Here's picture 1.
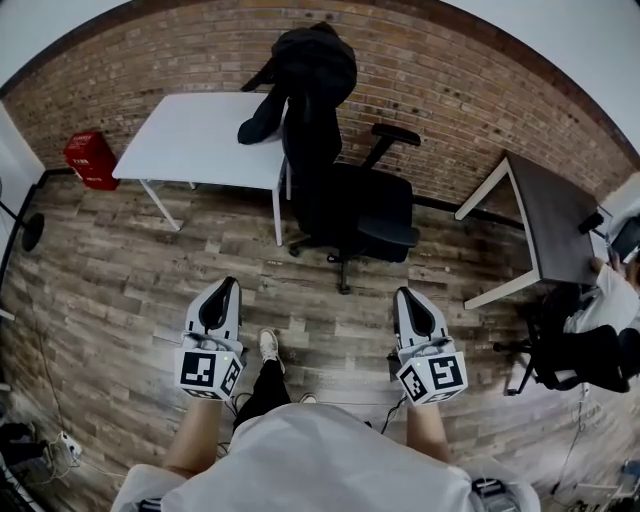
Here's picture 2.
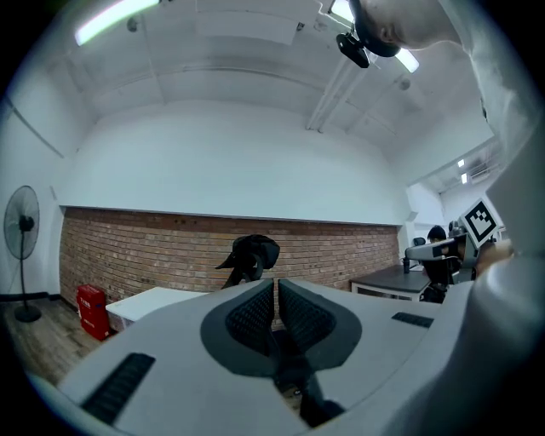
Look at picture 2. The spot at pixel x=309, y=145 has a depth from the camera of 1.48 m.
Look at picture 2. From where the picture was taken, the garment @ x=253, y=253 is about 0.66 m away.
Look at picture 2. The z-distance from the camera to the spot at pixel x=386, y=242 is 1.61 m.
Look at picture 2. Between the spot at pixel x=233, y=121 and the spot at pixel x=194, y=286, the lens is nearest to the spot at pixel x=194, y=286.
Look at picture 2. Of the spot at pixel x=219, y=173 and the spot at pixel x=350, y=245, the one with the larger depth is the spot at pixel x=350, y=245.
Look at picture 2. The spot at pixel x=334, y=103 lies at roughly 1.22 m from the camera.
